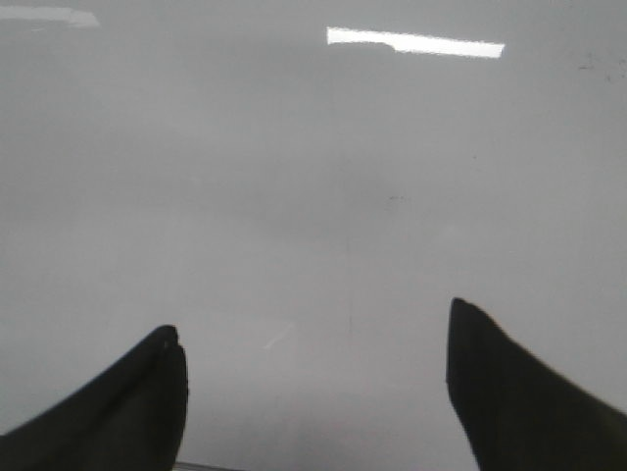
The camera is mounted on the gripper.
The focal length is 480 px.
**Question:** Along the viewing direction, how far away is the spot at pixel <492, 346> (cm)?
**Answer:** 9.6

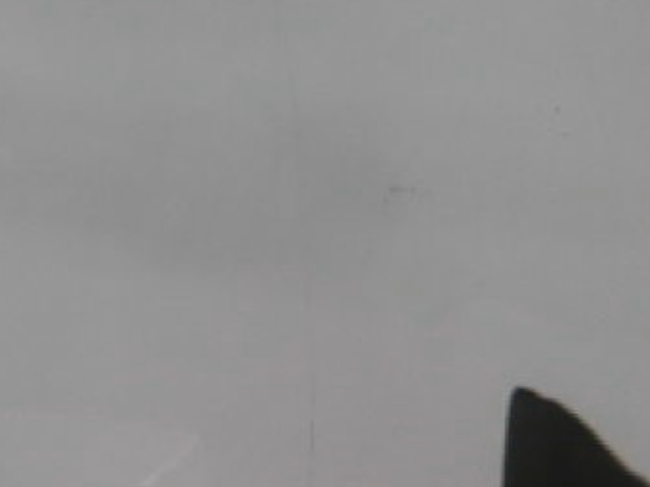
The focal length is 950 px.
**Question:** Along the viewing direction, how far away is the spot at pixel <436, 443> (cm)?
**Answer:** 34.8

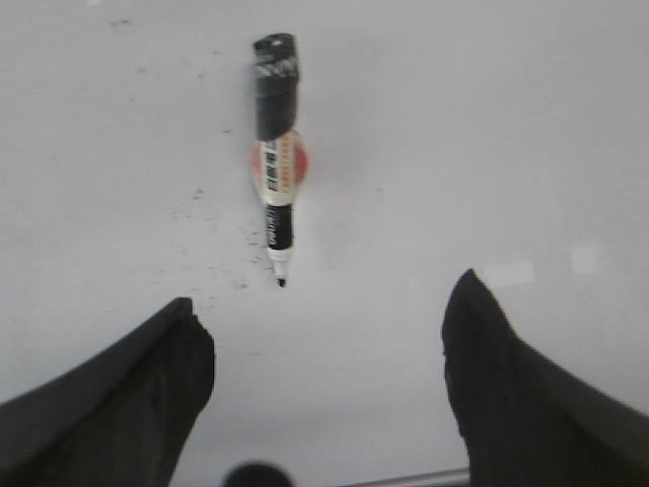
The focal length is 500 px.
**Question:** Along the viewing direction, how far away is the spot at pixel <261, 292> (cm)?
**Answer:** 32.0

